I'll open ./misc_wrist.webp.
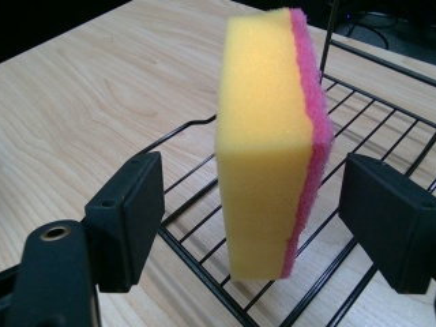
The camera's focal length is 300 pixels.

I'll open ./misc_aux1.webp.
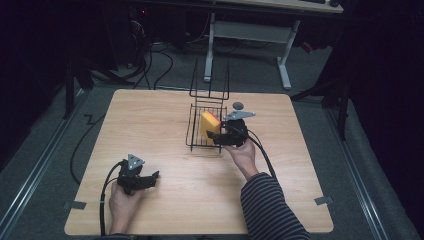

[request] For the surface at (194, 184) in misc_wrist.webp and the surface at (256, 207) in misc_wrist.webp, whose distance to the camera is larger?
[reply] The surface at (194, 184) in misc_wrist.webp.
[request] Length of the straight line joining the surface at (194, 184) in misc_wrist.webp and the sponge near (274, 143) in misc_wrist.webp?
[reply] About 17.7 centimetres.
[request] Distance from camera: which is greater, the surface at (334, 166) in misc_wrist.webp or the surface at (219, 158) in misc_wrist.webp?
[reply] The surface at (334, 166) in misc_wrist.webp.
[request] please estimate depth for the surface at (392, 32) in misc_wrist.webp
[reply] About 152.5 centimetres.
